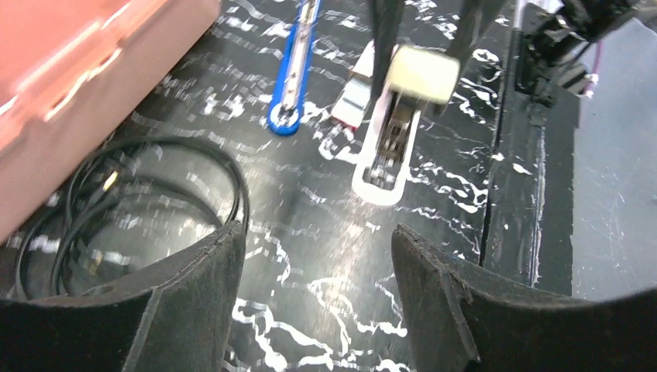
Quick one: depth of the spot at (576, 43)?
approx. 48.0 cm
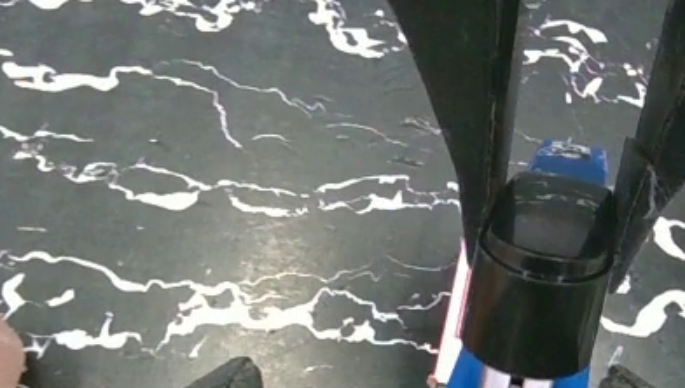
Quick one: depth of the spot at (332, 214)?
approx. 36.5 cm
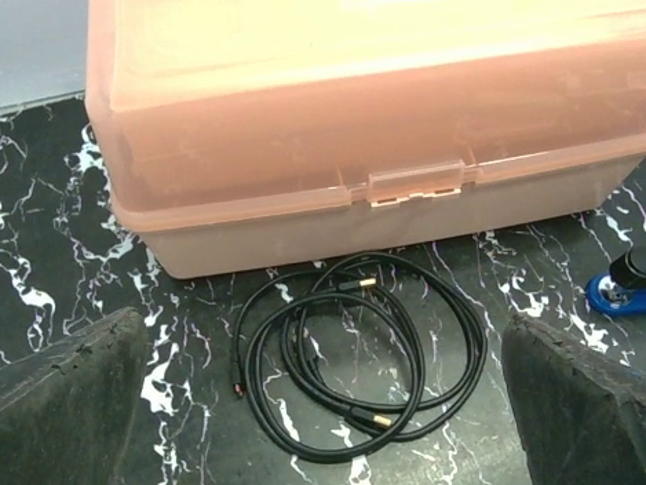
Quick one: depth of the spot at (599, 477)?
approx. 9.5 cm
